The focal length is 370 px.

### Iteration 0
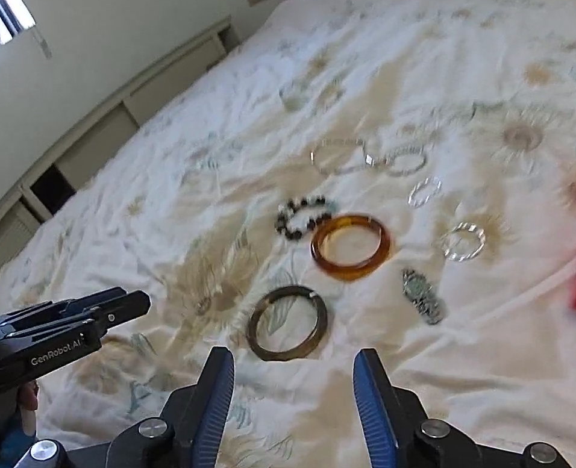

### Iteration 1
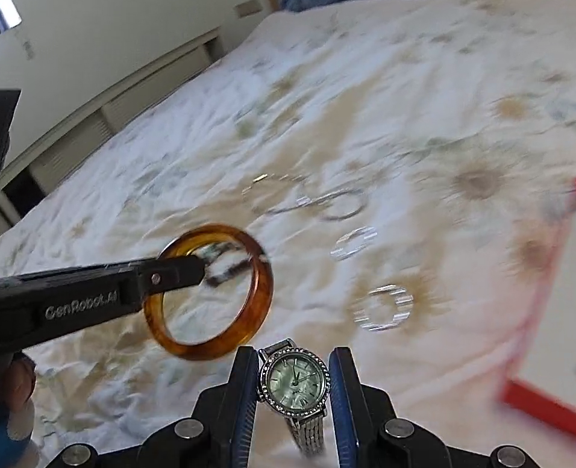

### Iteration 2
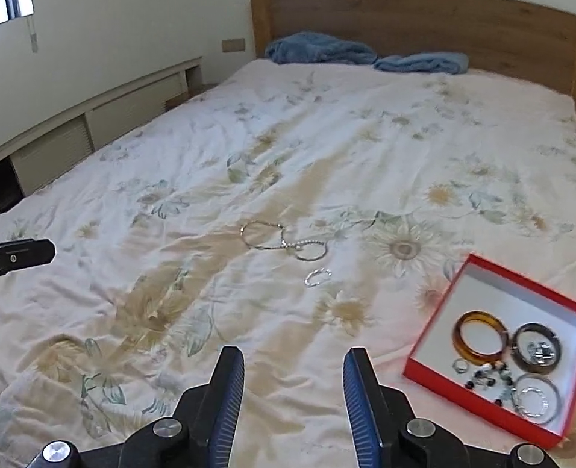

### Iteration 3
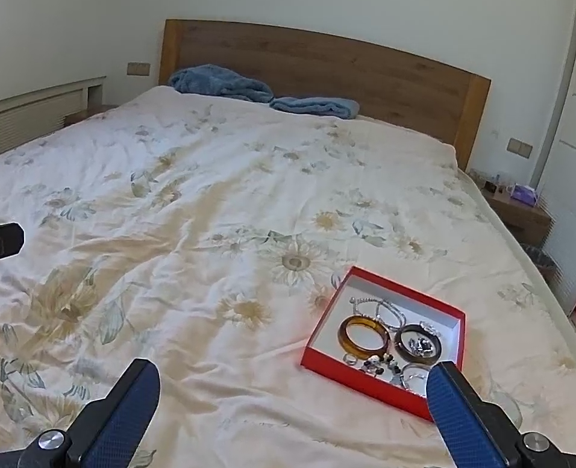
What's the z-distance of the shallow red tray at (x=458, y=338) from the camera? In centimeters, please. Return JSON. {"value_cm": 51.4}
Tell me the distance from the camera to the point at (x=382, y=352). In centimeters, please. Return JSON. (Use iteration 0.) {"value_cm": 26.7}
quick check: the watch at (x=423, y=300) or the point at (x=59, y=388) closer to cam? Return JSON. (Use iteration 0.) {"value": "watch at (x=423, y=300)"}
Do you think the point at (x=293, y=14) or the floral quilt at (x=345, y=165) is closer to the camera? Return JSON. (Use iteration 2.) {"value": "floral quilt at (x=345, y=165)"}
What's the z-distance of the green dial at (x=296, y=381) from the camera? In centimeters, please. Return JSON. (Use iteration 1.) {"value_cm": 10.8}
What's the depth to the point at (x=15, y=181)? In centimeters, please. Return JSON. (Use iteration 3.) {"value_cm": 78.6}
